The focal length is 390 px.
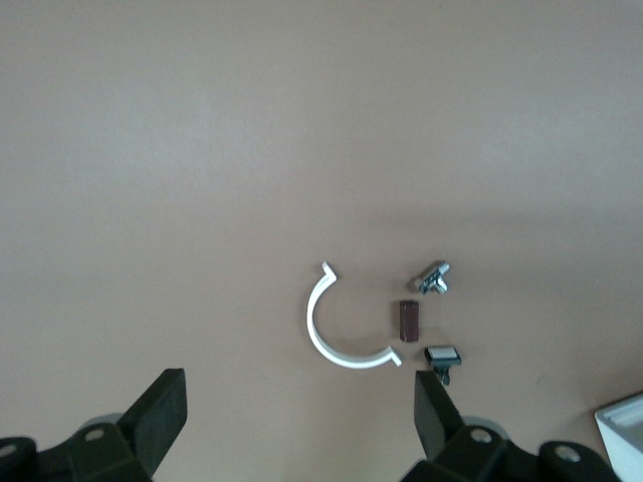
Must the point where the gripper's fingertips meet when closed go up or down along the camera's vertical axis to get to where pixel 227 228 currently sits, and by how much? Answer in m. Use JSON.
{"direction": "up", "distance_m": 0.088}

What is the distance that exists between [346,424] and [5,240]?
2.002 ft

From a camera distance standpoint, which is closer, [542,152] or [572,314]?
[542,152]

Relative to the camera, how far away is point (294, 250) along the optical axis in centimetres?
60.0

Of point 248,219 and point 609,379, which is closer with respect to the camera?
point 248,219

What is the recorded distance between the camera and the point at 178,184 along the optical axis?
0.579m

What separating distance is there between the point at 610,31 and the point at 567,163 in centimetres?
18.8

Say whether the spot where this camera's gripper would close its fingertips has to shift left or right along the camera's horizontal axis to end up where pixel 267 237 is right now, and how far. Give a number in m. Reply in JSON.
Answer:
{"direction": "left", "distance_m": 0.077}

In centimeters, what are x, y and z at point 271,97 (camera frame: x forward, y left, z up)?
(56.0, 7.6, 21.2)

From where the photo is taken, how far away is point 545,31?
551 millimetres

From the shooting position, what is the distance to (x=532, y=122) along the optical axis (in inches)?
22.53

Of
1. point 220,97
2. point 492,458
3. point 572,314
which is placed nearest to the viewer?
point 492,458

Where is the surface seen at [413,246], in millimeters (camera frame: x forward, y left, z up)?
(602, -137, -2)

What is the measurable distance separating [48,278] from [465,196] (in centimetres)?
65.5

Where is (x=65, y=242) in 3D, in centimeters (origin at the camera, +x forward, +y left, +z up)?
(59.1, 39.6, 0.4)

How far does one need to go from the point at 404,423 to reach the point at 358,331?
18.4cm

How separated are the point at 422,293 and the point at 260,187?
0.300m

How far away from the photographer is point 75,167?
57.1 centimetres

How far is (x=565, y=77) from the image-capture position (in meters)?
0.562

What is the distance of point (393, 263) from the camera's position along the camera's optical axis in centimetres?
60.6

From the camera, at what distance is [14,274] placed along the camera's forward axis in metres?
0.598

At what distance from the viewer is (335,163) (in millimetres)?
578

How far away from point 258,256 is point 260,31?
323mm

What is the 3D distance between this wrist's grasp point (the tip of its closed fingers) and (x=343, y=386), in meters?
0.507

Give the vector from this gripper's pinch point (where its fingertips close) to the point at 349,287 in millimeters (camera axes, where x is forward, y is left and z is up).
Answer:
(447, -49, -4)

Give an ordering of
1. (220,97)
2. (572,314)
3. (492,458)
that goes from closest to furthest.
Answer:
1. (492,458)
2. (220,97)
3. (572,314)
